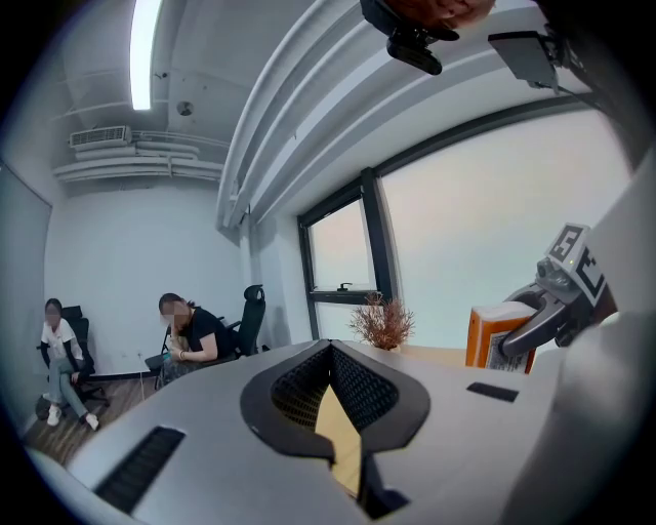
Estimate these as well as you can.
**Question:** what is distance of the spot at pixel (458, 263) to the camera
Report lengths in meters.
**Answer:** 0.72

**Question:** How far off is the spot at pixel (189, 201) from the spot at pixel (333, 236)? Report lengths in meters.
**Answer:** 2.25

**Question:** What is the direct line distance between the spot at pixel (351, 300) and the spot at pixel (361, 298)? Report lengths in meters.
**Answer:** 0.11

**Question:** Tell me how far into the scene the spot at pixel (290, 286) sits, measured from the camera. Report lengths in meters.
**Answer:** 1.53

